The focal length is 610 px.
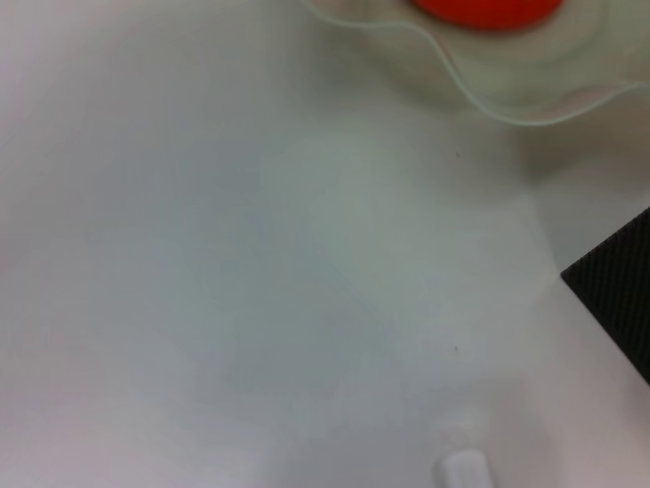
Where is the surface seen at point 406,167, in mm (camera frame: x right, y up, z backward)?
(30, 31, -243)

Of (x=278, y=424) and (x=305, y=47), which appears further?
(x=305, y=47)

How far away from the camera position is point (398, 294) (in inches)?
8.83

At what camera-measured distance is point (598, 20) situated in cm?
27.1

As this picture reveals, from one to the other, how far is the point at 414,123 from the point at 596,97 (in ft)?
0.243

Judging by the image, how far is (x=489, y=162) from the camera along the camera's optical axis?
0.247m

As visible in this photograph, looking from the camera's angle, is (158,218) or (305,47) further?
(305,47)

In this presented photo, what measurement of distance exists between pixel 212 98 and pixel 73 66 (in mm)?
57

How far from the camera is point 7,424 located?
198 mm

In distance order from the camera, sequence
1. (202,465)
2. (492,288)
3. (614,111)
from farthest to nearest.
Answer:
(614,111) > (492,288) > (202,465)

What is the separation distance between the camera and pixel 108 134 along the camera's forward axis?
238mm

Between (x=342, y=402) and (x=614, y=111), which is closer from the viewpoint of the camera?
(x=342, y=402)

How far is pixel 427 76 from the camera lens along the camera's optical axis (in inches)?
10.15

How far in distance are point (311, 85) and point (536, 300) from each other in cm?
12.3

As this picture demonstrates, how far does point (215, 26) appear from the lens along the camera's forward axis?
26.0 centimetres

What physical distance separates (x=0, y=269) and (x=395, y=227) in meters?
0.142

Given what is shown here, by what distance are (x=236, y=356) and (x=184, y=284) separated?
0.032m

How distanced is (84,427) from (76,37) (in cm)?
15.5

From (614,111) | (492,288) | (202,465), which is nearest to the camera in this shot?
(202,465)

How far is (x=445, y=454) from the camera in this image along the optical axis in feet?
0.673

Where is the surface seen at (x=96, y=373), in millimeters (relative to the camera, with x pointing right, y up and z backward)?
(-78, -43, -206)

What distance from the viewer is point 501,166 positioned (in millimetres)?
247

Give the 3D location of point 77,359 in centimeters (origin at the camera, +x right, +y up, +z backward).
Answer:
(-8.5, -3.8, -20.7)
